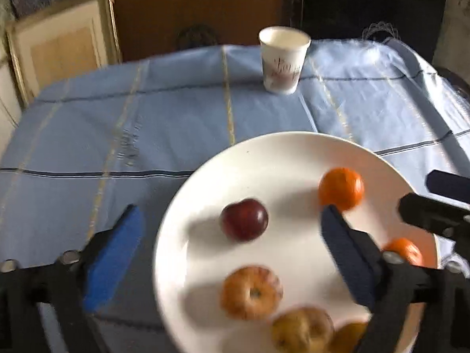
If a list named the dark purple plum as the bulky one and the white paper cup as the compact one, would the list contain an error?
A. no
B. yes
B. yes
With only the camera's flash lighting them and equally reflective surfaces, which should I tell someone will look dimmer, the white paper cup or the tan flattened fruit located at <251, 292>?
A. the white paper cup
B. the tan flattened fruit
A. the white paper cup
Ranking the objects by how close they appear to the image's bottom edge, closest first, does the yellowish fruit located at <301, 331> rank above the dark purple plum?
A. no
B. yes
B. yes
